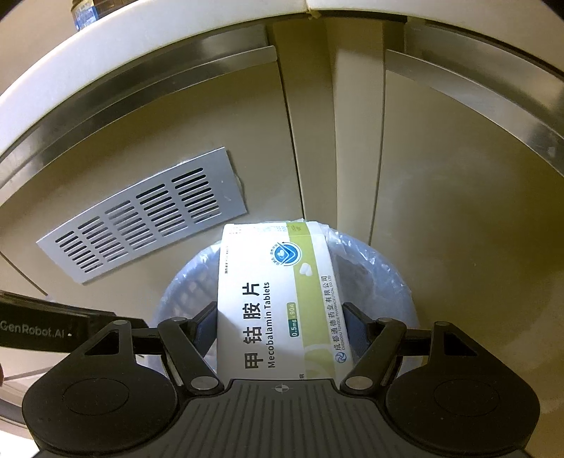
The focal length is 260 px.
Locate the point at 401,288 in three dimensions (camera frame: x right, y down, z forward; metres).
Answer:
(0.104, 0.038, 0.206)

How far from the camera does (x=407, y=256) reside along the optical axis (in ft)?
0.635

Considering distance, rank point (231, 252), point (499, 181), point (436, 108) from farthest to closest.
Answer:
point (231, 252), point (436, 108), point (499, 181)

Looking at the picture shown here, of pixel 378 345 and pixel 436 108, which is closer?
pixel 378 345

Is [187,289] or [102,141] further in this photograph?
[187,289]

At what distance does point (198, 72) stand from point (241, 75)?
34mm

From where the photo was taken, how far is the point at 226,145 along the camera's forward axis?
0.686ft

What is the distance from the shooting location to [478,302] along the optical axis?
12.1 cm

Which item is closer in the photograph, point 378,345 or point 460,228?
point 378,345

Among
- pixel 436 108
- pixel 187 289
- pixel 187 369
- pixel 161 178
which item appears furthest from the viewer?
pixel 187 289

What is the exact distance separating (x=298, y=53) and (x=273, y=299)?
0.183 meters

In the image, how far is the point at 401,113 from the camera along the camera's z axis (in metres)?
0.135

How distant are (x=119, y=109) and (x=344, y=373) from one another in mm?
222

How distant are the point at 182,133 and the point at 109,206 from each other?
0.096m

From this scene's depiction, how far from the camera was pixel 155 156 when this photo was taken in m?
0.191

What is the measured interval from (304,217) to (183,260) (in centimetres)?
14.7

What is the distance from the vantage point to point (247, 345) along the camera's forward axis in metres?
0.116

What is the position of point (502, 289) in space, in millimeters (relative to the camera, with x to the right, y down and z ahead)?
(116, 24, 99)

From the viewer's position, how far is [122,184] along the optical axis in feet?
0.643

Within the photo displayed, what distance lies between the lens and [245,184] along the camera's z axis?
9.65 inches

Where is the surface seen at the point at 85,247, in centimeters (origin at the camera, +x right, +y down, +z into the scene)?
(-20.2, 0.4, 22.2)

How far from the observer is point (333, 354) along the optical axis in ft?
0.371

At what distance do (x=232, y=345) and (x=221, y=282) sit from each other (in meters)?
0.037
